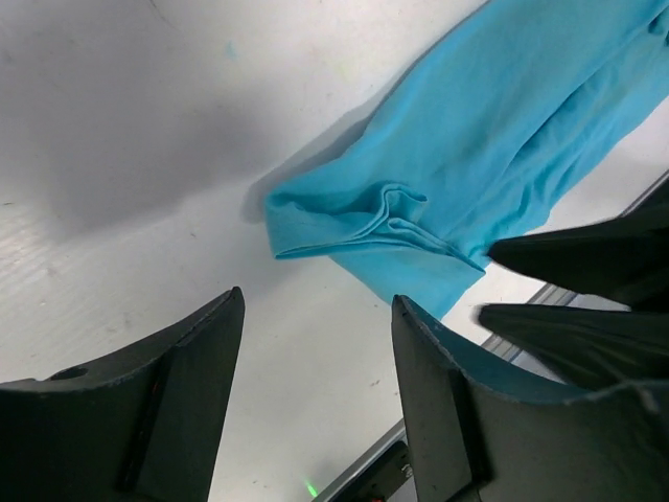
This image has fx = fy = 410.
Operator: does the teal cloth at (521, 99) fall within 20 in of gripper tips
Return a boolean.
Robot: True
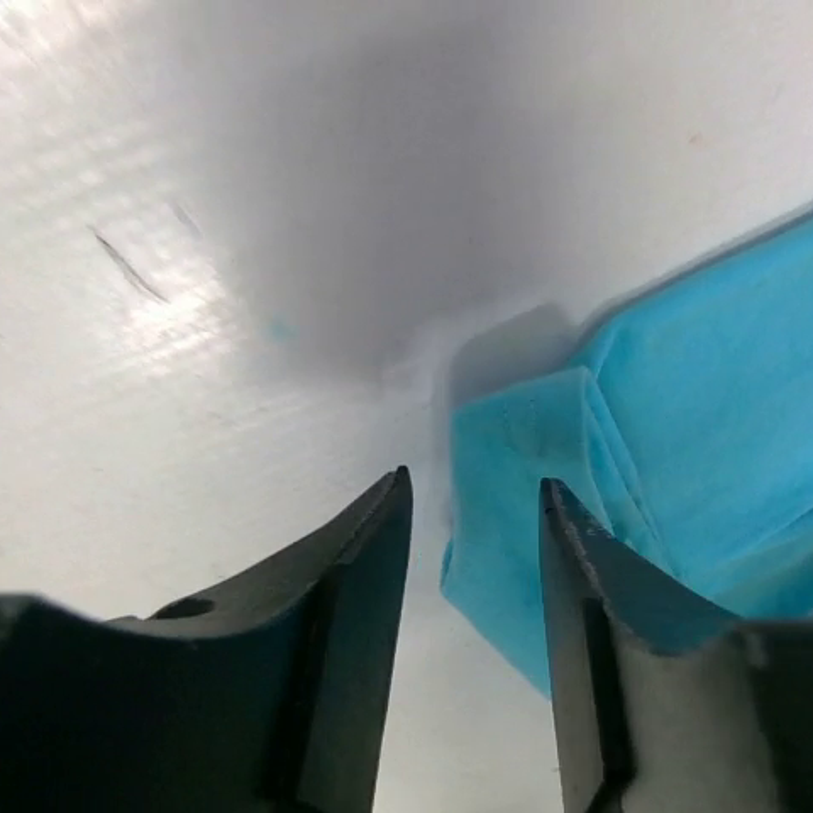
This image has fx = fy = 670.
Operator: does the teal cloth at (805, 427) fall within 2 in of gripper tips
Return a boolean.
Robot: False
